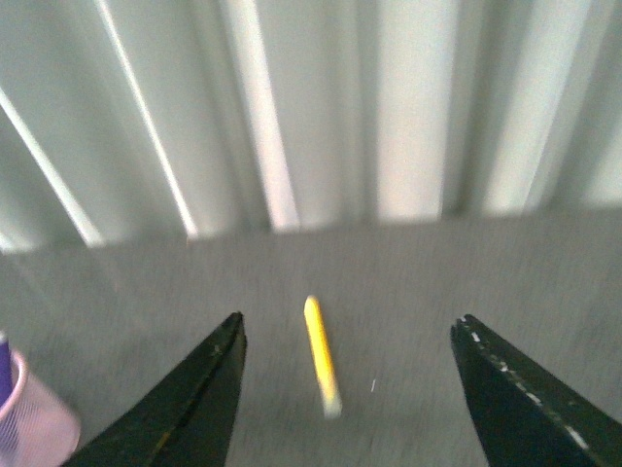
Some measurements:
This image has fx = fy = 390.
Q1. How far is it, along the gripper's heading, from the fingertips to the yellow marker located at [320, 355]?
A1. 20 centimetres.

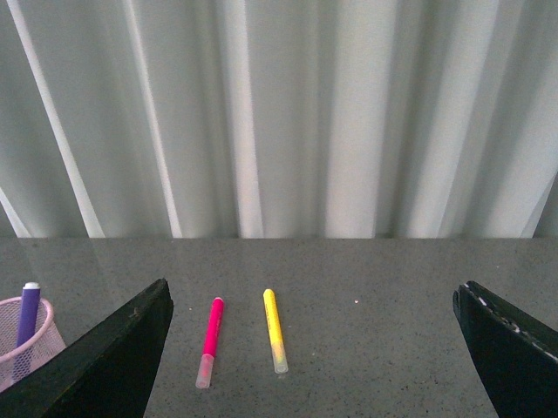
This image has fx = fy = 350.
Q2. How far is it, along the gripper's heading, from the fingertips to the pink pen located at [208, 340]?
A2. 22 centimetres.

